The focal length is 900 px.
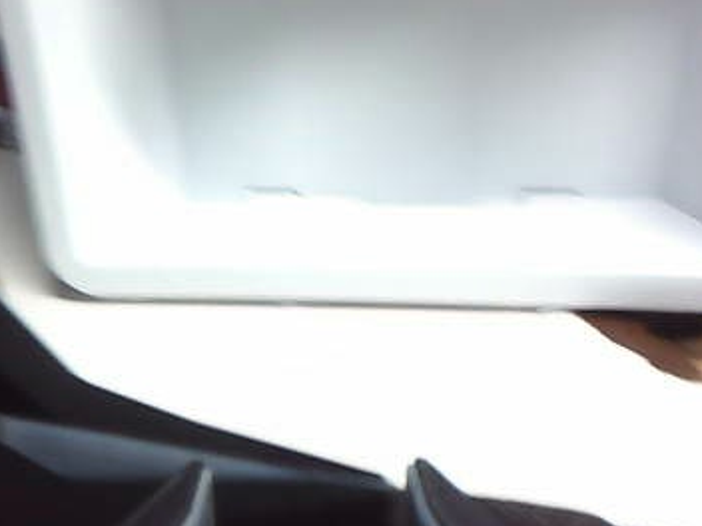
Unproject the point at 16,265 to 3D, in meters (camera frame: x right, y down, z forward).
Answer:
(-0.135, 0.001, 0.358)

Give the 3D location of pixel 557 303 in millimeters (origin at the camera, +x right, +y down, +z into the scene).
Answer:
(64, 13, 287)

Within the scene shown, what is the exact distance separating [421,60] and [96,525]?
211 millimetres

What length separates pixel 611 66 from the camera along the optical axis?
0.957ft

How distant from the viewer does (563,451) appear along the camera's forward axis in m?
0.238

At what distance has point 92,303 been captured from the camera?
319 mm

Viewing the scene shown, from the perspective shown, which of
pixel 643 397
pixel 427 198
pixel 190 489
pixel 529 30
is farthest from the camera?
pixel 427 198

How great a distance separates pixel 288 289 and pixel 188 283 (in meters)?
0.036

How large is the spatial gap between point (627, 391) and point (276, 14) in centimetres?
15.9

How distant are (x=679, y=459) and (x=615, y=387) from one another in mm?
31

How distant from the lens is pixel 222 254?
1.054ft

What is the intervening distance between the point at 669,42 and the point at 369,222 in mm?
113

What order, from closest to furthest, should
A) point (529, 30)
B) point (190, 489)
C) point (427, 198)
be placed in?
point (190, 489)
point (529, 30)
point (427, 198)

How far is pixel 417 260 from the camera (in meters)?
0.302

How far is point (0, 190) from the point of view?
1.458 ft

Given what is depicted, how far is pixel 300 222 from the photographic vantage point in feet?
1.088

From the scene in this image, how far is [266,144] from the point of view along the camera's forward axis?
323 millimetres

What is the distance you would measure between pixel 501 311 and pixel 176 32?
143mm

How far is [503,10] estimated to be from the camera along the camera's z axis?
286mm

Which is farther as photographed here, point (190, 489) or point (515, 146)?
point (515, 146)

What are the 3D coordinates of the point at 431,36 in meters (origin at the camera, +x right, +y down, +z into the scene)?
(0.026, -0.073, 0.294)

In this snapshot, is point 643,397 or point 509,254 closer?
point 643,397

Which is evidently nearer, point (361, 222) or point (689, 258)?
point (689, 258)
